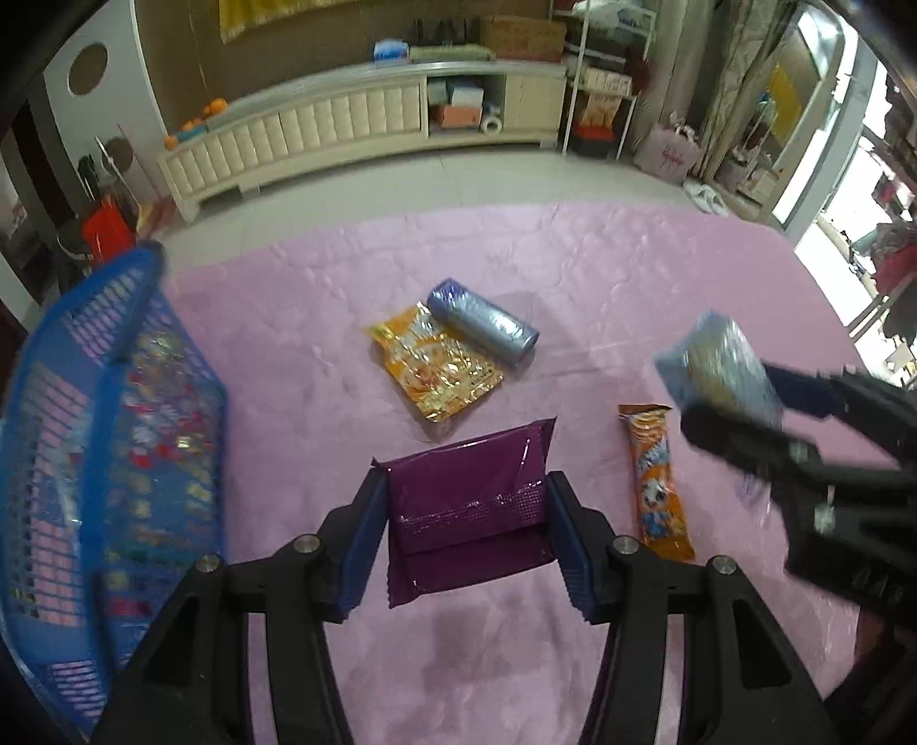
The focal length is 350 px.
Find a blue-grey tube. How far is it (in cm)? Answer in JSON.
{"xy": [485, 329], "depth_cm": 22.5}
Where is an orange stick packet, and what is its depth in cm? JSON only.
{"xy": [657, 475], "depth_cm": 17.4}
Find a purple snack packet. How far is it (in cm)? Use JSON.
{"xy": [467, 504], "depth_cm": 10.4}
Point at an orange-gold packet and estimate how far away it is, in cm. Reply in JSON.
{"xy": [439, 372], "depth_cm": 21.9}
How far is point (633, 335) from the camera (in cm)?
24.3
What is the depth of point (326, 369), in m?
0.223
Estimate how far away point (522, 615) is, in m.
0.155
